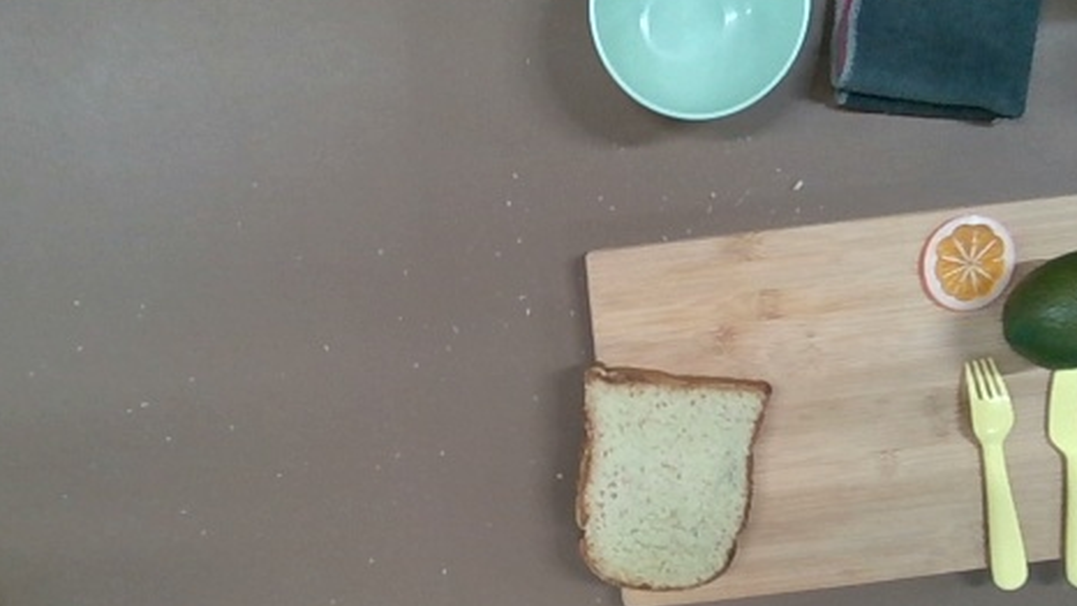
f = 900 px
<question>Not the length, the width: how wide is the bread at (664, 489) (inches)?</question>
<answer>4.3 in</answer>
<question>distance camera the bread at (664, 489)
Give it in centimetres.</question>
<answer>56.2 cm</answer>
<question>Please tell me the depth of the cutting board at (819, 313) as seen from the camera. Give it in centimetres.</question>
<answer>55.7 cm</answer>
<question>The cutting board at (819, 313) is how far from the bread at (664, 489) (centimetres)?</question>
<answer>14.6 cm</answer>
